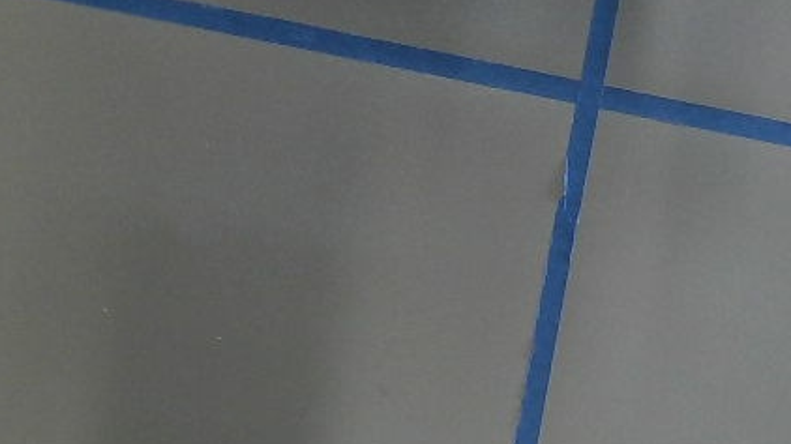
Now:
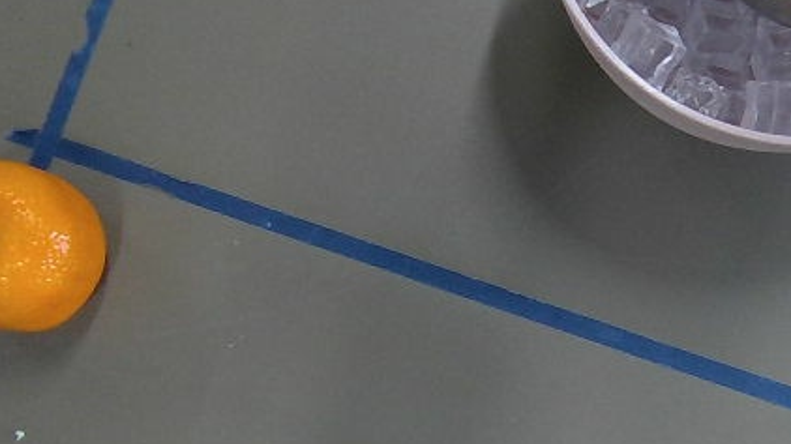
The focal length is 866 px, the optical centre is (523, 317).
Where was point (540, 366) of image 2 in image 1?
[229, 81]
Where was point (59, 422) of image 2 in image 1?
out of view
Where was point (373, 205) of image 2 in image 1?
out of view
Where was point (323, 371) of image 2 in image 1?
out of view
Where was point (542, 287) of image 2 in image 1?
out of view
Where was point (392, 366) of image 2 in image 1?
[57, 104]
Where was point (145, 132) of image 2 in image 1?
out of view
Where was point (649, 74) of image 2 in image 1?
out of view
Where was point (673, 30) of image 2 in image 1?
out of view
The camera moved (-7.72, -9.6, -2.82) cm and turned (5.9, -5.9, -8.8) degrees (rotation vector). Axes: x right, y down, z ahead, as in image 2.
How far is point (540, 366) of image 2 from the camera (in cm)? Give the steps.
Same point in image 1: (229, 81)
Lens distortion: small
Corrected for the turn = (229, 81) rotated by (-5.9, 5.9, 8.8) degrees = (361, 146)
Disparity in y = 146 - 366 = -220 px
Pixels from centre = 146 - 317 = -171 px
Depth = (focal length · move down - pixels from centre · move ahead) / disparity = (866 · (-9.6) - (-171) · (-2.82)) / (-220) = (-8313.6 - 482.22) / (-220) = -8795.82 / (-220) = 40.0 cm
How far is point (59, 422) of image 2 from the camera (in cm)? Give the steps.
Same point in image 1: out of view, so can't triangulate
Estimated depth ≈ 40.0 cm
